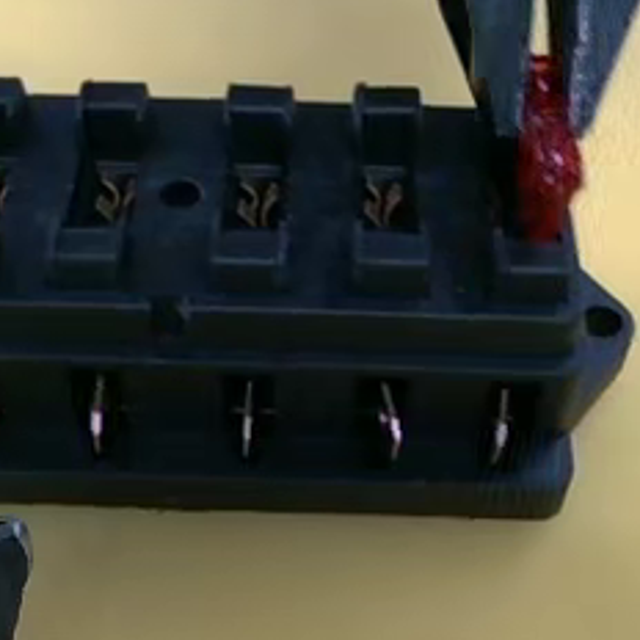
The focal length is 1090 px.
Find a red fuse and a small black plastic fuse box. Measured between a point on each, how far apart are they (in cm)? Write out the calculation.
Red fuse: pixel (547, 177), depth ≈ 11.6 cm
Small black plastic fuse box: pixel (271, 302), depth ≈ 11.8 cm
Gap in the image plane ≈ 3.2 cm
Depth gap = 11.8 − 11.6 = 0.2 cm
Total distance = √(gap in the image plane² + depth gap²) = √(3.2² + 0.2²) = 3.2 cm
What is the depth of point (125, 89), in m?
0.130
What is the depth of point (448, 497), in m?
0.132
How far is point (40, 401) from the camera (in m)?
0.129
